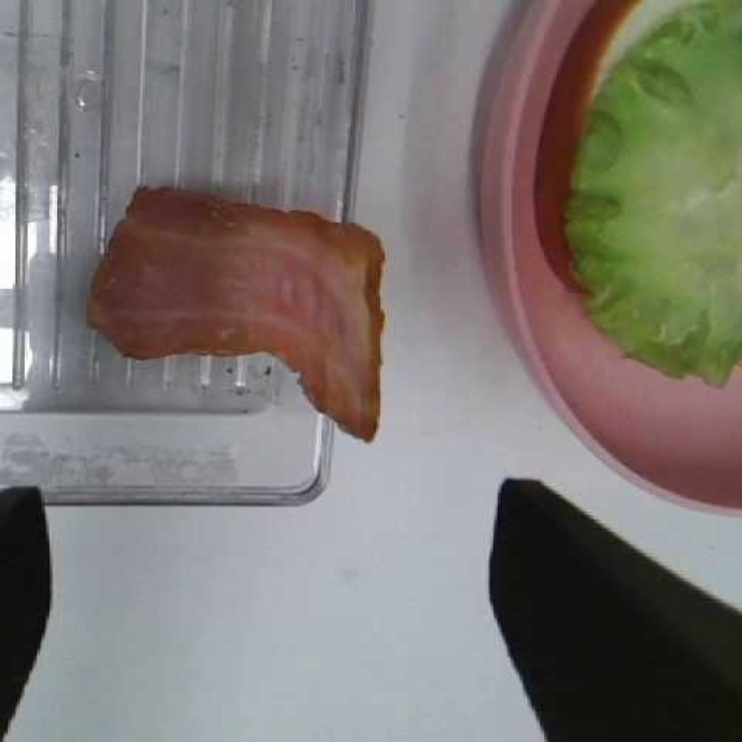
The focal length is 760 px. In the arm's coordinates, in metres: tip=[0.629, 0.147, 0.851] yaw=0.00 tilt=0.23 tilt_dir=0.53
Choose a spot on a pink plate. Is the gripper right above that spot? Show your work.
Pink plate: pixel (685, 439)
Spot straight below the gripper: (187, 354)
Error right in the image ≈ 0.168 m
Error up in the image ≈ -0.035 m
Image right, in the arm's axes = (cos(yaw), sin(yaw)) = (cos(0.00), sin(0.00)) = (1.000, 0.000)
Image up, in the arm's axes = (-sin(yaw), cos(yaw)) = (0.000, 1.000)
Move = error right × image right + error up × image up = 0.168 × (1.000, 0.000) + (-0.035) × (0.000, 1.000) = (0.168, -0.035) m
Target = tip + move = (0.629, 0.147) + (0.168, -0.035) = (0.797, 0.112) m
Length of the move = √(0.168² + (-0.035)²) = 0.172 m
Lined up (within 0.02 m)? 0.172 ≥ 0.02, so no
